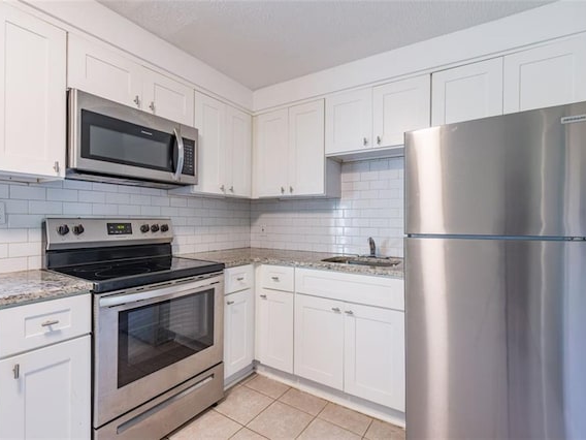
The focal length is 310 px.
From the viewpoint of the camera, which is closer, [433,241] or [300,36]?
[433,241]

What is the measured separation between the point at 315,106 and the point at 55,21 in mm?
1664

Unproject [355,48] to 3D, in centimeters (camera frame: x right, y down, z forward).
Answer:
(43, -119, 212)

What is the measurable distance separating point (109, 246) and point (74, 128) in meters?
0.76

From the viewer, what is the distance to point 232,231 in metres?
3.03

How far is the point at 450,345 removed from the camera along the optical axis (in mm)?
1300

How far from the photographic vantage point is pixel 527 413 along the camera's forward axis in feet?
3.78

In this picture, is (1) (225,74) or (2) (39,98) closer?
(2) (39,98)

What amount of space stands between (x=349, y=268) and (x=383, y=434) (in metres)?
0.98

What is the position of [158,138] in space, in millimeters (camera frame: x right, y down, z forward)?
(-863, -521, 1996)

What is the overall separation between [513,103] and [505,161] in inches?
32.7

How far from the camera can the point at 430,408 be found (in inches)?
52.9

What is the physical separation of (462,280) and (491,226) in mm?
249

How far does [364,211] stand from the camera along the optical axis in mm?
2574

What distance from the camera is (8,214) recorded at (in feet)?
5.45

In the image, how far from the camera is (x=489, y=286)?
4.00ft

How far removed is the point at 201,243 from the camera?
271cm

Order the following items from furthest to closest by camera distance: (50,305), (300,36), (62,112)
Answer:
(300,36)
(62,112)
(50,305)

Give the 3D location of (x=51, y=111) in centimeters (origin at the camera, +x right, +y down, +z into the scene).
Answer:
(-121, -54, 157)

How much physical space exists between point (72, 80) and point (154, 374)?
162cm

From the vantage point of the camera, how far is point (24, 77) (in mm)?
1481

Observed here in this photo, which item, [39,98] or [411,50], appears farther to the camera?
[411,50]

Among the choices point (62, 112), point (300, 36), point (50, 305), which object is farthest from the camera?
point (300, 36)
